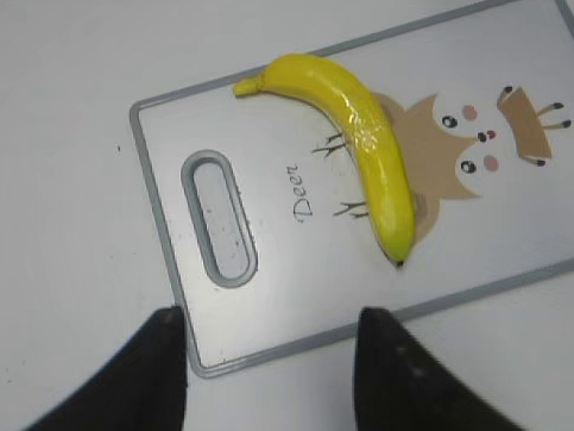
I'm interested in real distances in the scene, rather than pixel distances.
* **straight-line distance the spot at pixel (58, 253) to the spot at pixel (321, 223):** 20 cm
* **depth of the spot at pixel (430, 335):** 43 cm
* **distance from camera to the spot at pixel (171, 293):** 44 cm
